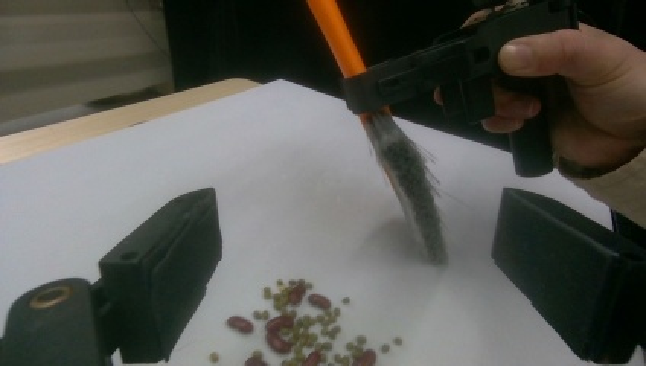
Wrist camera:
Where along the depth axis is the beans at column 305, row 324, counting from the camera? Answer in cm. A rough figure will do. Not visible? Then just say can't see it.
20 cm.
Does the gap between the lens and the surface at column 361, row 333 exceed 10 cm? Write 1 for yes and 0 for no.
1
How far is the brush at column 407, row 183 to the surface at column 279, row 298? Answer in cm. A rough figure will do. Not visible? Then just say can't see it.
Around 11 cm, point to point.
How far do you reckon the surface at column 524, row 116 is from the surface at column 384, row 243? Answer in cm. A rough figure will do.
Approximately 14 cm.
